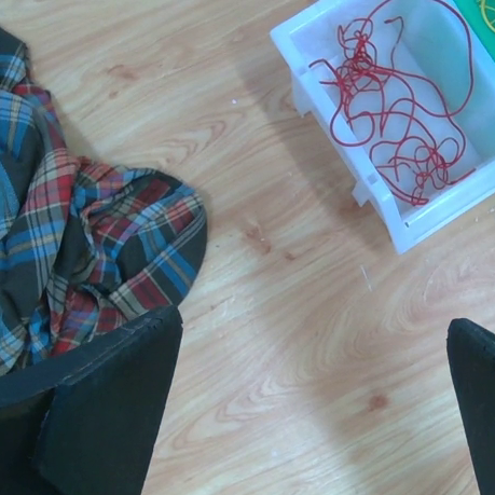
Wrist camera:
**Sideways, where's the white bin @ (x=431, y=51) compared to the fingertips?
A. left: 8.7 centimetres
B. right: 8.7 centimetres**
B

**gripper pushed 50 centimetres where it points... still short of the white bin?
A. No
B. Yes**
A

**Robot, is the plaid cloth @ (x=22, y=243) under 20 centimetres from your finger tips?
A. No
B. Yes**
A

